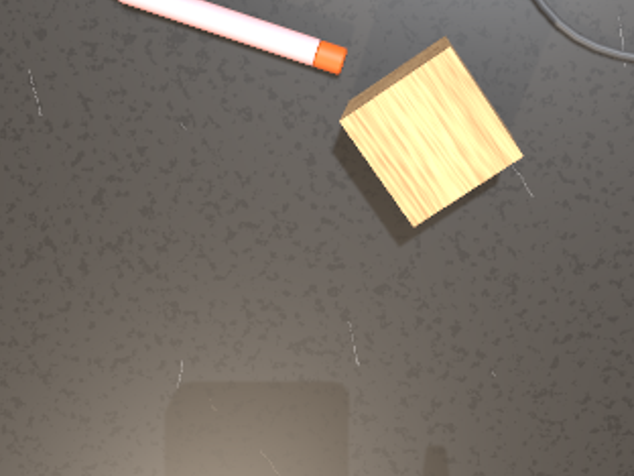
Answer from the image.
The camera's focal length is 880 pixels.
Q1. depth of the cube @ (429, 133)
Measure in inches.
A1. about 15.1 in

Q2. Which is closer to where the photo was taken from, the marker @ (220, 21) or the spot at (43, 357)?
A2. the marker @ (220, 21)

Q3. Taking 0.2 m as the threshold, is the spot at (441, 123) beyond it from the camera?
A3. yes

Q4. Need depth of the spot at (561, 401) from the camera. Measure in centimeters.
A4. about 48.0 cm

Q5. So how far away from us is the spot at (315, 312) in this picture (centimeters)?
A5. about 47.9 cm

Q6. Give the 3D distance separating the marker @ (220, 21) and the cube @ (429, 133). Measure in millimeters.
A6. about 120 mm

